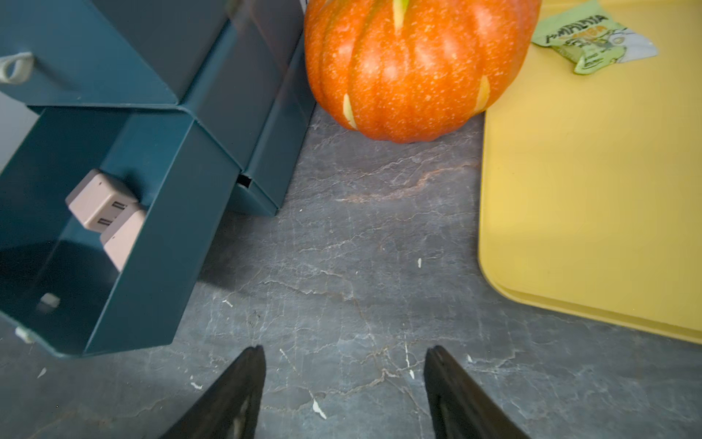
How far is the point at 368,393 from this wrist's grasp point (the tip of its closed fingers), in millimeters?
143

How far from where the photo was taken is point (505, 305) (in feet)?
0.690

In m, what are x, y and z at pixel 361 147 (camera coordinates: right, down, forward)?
(0.022, -0.083, 0.308)

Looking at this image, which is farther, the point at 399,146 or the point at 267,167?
the point at 399,146

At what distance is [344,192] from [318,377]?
17.6 centimetres

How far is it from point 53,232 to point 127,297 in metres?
0.186

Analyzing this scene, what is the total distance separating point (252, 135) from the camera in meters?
0.225

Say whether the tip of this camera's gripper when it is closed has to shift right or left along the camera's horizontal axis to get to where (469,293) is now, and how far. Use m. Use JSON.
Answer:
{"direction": "right", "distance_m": 0.112}

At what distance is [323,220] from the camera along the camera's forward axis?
27.9cm

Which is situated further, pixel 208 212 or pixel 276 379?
pixel 276 379

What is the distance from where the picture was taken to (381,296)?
23.5 centimetres

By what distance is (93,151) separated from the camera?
260 millimetres

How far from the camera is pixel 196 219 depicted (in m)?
0.185

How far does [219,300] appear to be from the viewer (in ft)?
0.878

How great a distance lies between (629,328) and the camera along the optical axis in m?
0.187

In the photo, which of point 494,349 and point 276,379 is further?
point 276,379

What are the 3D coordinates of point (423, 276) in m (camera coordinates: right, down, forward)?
(0.077, 0.051, 0.234)

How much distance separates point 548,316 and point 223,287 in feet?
1.021

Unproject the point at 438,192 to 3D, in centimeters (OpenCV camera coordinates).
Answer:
(10.2, -2.5, 26.2)

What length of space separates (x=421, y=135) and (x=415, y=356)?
7.48 inches

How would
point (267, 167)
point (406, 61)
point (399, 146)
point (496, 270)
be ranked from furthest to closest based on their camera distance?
point (399, 146) → point (267, 167) → point (496, 270) → point (406, 61)

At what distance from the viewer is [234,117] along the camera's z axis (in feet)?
0.659

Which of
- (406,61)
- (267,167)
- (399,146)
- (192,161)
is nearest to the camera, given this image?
(192,161)

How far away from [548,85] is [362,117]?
0.226 meters

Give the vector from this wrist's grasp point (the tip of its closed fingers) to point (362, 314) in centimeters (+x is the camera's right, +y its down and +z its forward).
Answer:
(1.7, 3.4, 13.7)

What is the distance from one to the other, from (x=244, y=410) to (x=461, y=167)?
0.891 feet

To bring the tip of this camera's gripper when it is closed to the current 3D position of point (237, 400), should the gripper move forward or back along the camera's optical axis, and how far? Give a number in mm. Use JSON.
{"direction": "back", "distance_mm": 23}
